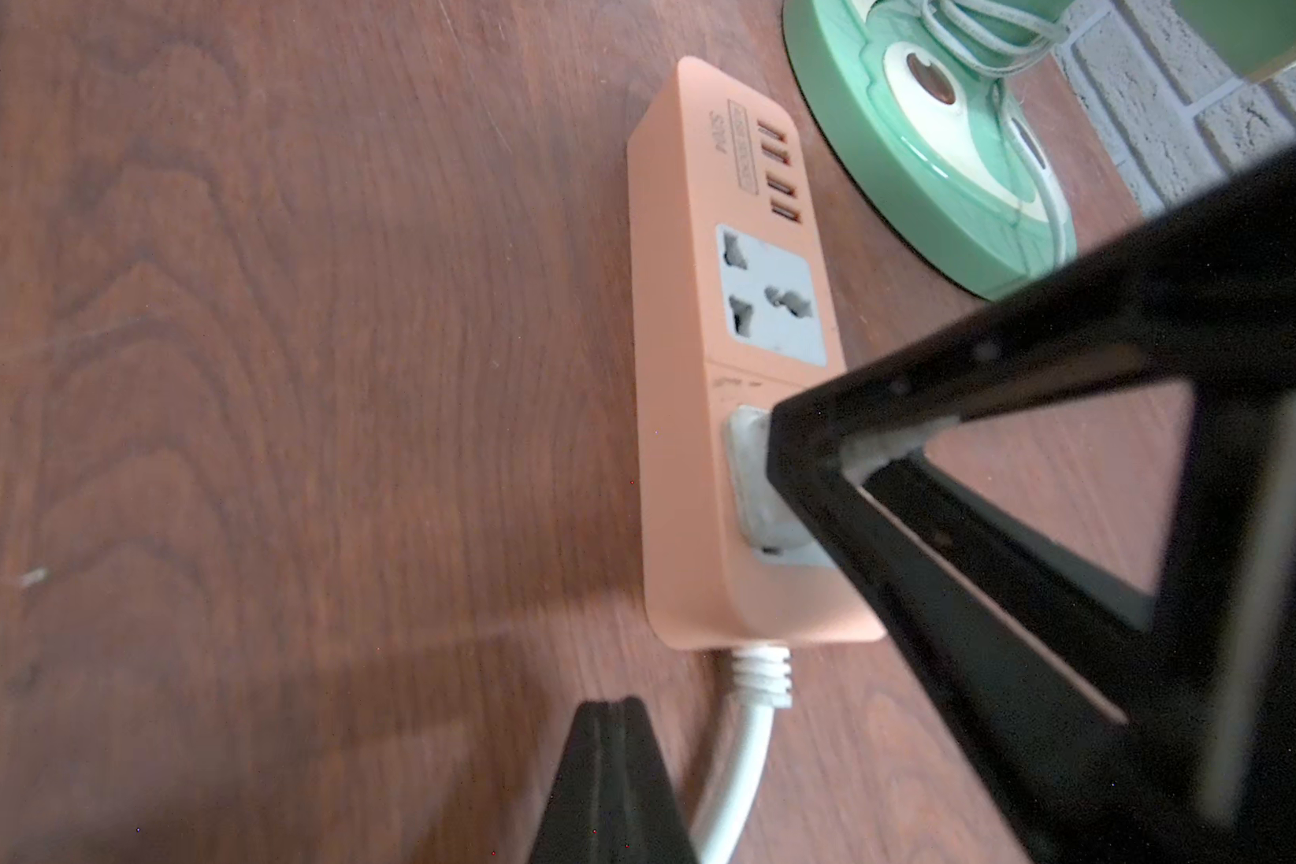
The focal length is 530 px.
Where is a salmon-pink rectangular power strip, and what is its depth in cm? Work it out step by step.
Position in the image: (737, 337)
Edges: (636, 370), (838, 340)
Size in the image = √((838 − 636)² + (370 − 340)²) = 204 px
True size ≈ 5.2 cm
Depth = focal length × true size ÷ size in the image = 530 × 5.2 ÷ 204 = 13.5 cm
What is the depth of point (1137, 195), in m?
0.520
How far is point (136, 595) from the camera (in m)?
0.082
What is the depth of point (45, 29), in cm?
10.2
